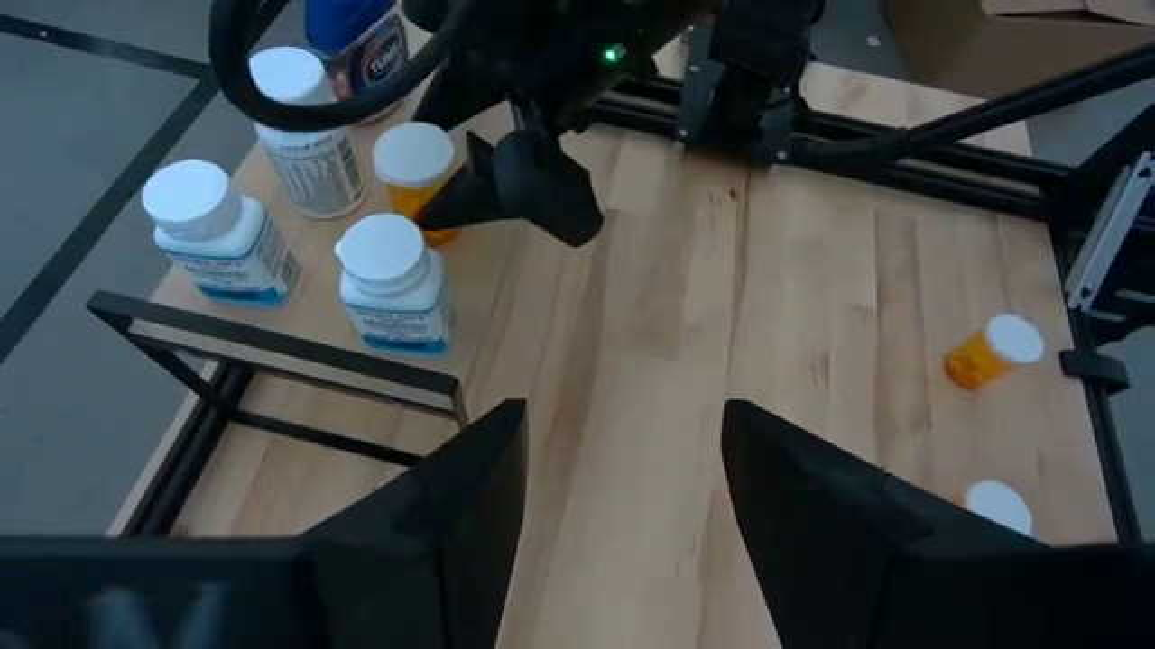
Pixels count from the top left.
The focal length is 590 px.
Listing the blue cap at (331, 33) and the carried orange bottle at (1000, 348) by position from left to right, someone accidentally reversed the order. Which ended up first, the carried orange bottle at (1000, 348) or the blue cap at (331, 33)?
the carried orange bottle
In the camera image, which way should you move to go from the white round cap at (415, 145) toward the white bottle at (219, 237), right or left?
left
If depth keying removed only the more distant of the white bottle at (219, 237) and the carried orange bottle at (1000, 348), would the carried orange bottle at (1000, 348) stay in the picture?
no
If things can only be pushed leftward in the camera's view, which of the blue cap at (331, 33) or the carried orange bottle at (1000, 348) should be pushed to widen the gap between them?
the blue cap
Adding atmospheric haze in post, where far objects fade toward gray, which of the carried orange bottle at (1000, 348) or the white bottle at (219, 237) would fade more toward gray?
the carried orange bottle
Would the white bottle at (219, 237) have to shift left in the image to move horizontally toward the white round cap at (415, 145)?
no
